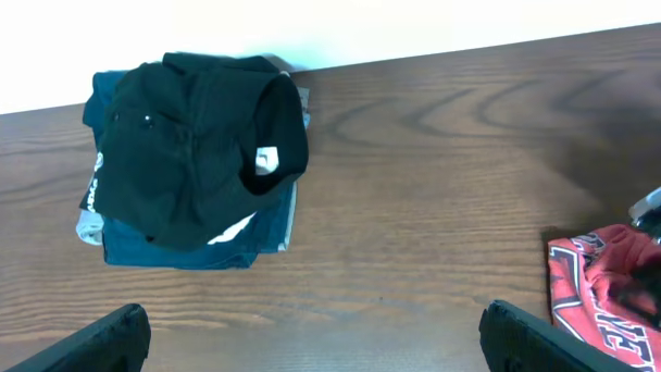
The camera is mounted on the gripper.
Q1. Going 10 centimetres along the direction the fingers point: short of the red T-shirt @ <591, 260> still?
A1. Yes.

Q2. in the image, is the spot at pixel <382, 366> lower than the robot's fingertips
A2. Yes.

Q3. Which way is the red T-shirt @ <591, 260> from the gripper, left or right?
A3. Right.

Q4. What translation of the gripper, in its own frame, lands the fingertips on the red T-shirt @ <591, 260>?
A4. 30.1 centimetres right, then 15.8 centimetres down, then 24.1 centimetres forward.

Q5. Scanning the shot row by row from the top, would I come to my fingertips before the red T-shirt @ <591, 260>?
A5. No.

